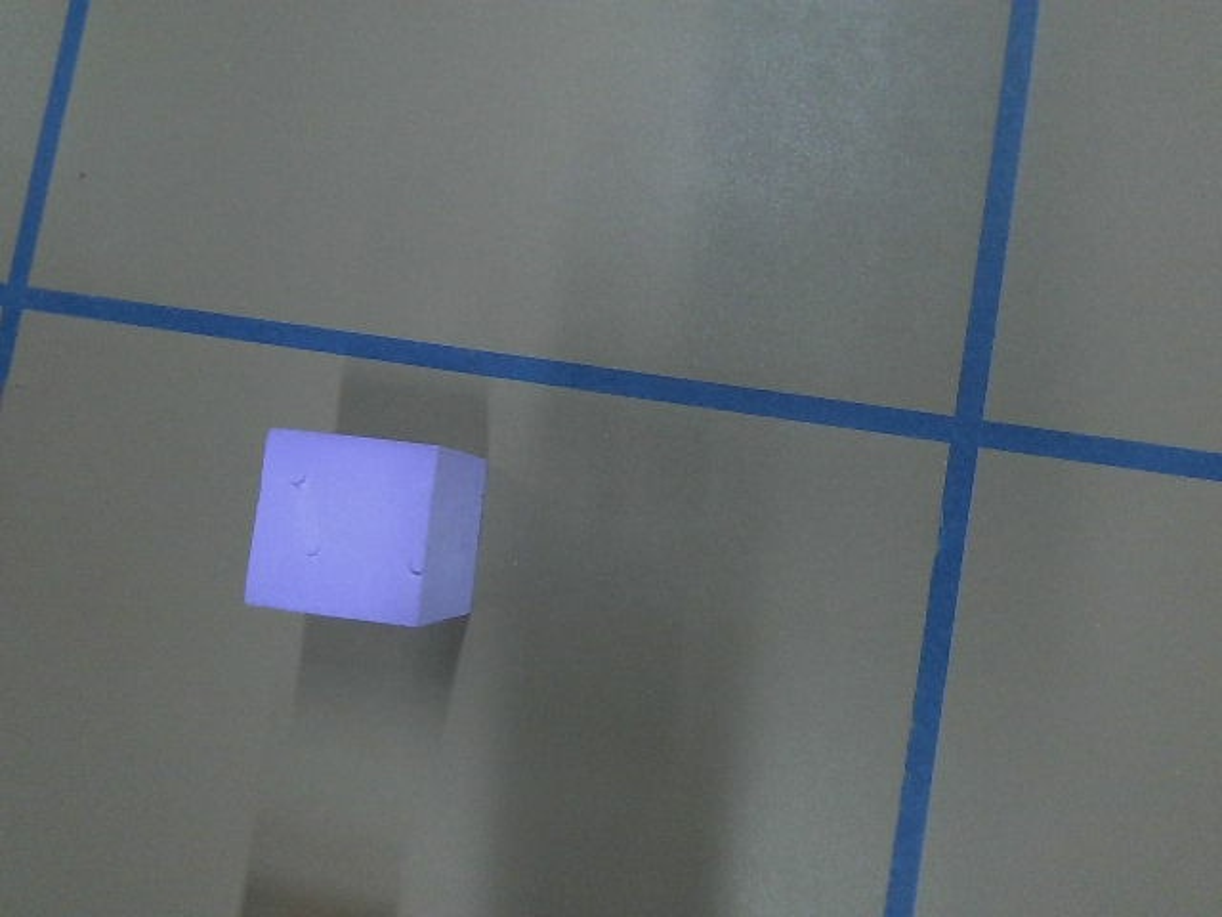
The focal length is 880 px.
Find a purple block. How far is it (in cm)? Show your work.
Position in the image: (367, 524)
Endpoints: (256, 516), (476, 541)
Apparent size = sqrt((476 - 256)^2 + (541 - 516)^2) = 221 px
True size ≈ 8.0 cm
Distance = focal length * true size / apparent size = 880 * 8.0 / 221 = 31.9 cm
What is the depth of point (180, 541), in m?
0.37
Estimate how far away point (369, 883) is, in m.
0.35
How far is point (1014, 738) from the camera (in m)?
0.32
